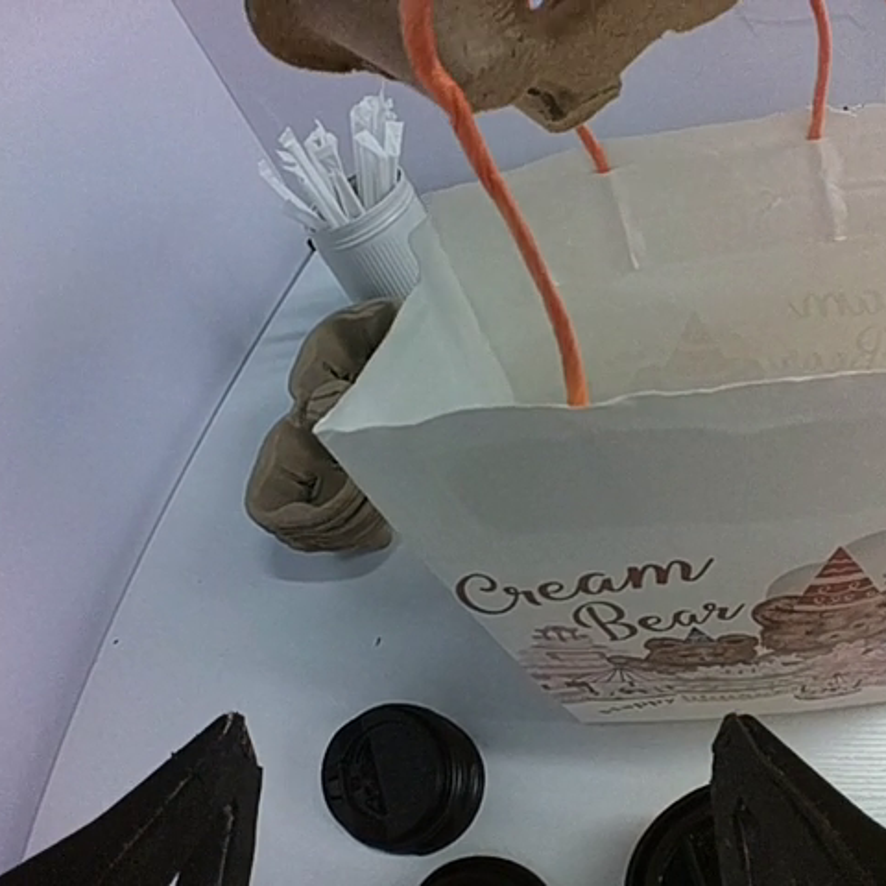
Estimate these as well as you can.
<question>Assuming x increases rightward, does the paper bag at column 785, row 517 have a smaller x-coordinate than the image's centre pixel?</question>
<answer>no</answer>
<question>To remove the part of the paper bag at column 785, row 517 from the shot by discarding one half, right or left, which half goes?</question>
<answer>right</answer>
